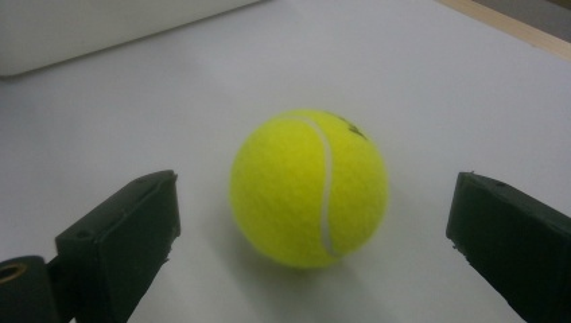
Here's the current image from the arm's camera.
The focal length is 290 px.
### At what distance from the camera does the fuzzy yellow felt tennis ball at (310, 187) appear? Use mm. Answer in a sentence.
The fuzzy yellow felt tennis ball at (310, 187) is at a depth of 100 millimeters.

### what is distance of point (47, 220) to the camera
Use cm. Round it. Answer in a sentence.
Point (47, 220) sits 15 centimeters from the camera.

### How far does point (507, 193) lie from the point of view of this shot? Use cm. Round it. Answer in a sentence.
In this image, the depth of point (507, 193) is roughly 8 centimeters.

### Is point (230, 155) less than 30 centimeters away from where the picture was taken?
yes

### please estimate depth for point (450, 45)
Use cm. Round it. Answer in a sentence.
Point (450, 45) sits 27 centimeters from the camera.

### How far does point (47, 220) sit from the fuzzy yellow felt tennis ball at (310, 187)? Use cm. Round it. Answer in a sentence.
A string stretched from the fuzzy yellow felt tennis ball at (310, 187) to point (47, 220) would measure 14 centimeters.

